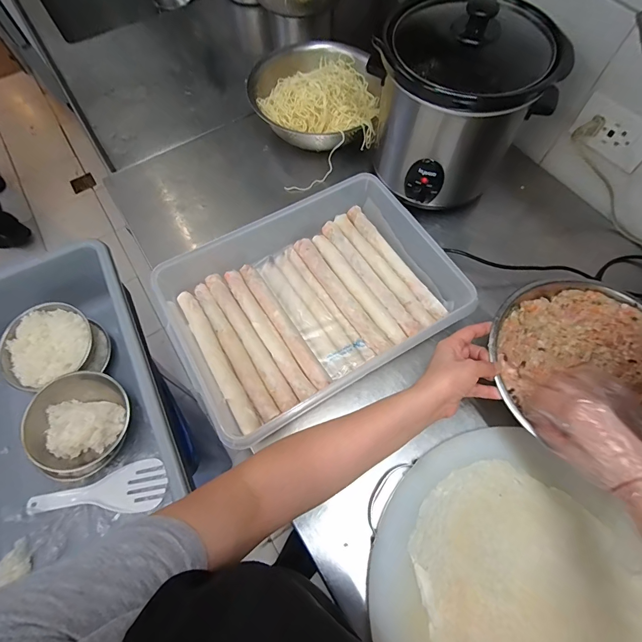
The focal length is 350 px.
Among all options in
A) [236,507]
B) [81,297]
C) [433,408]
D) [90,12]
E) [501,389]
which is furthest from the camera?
[90,12]

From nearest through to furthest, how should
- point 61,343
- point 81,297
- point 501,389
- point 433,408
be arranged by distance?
point 433,408 → point 501,389 → point 61,343 → point 81,297

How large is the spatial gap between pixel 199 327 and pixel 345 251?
0.242m

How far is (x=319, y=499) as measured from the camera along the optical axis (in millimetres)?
349

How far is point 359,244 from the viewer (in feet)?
1.808

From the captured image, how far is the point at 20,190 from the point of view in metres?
1.762

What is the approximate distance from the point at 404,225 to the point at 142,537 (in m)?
0.466

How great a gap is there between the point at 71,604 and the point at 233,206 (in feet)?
1.952

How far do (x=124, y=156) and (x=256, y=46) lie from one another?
1.878ft

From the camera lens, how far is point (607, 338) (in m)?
0.442

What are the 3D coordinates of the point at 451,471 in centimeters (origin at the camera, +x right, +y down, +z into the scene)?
(16.2, 18.7, 43.9)

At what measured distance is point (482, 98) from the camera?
472 mm

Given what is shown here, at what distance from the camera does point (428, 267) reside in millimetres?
506

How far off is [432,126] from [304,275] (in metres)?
0.286

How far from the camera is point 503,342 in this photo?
448mm

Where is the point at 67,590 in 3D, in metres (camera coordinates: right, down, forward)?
(-0.133, 0.142, 0.186)

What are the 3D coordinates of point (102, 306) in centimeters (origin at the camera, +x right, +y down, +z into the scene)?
(-51.4, -3.4, 83.1)

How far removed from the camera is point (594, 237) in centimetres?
62.2

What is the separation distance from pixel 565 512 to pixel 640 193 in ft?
1.592

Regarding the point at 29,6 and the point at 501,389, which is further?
the point at 29,6

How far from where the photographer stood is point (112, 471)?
68.4cm

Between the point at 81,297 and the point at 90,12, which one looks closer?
the point at 81,297

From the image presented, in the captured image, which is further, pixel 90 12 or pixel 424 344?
pixel 90 12
